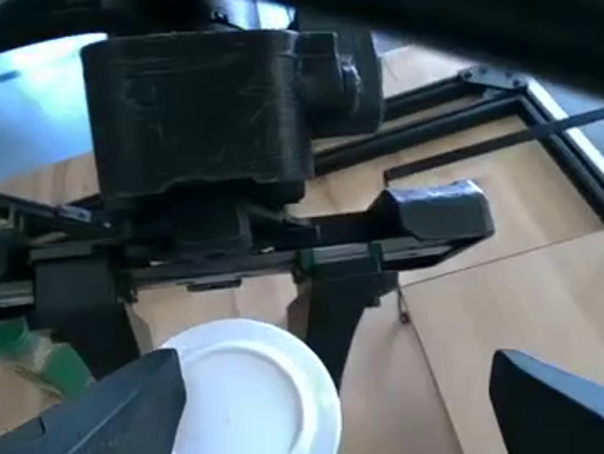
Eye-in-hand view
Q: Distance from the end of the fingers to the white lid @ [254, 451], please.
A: 25 mm
